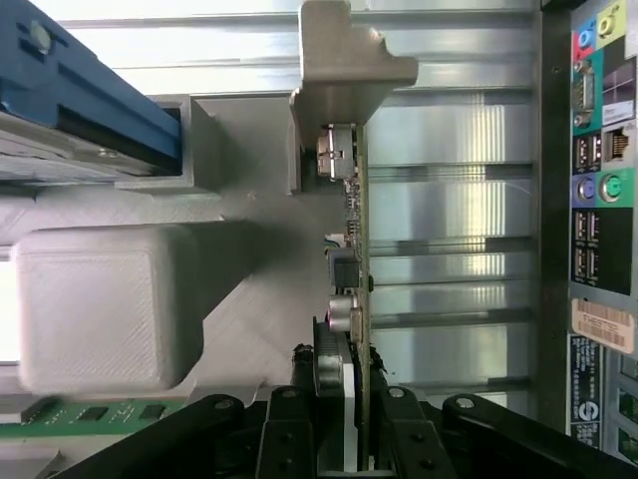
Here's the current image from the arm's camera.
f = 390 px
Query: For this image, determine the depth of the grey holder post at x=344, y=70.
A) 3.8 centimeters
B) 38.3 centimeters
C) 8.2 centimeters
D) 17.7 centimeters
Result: C) 8.2 centimeters
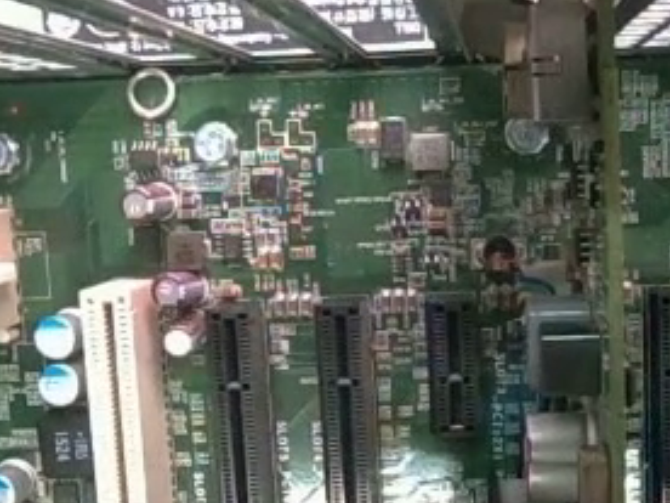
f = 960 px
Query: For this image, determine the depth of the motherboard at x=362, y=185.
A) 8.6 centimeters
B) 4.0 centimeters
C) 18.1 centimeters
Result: C) 18.1 centimeters
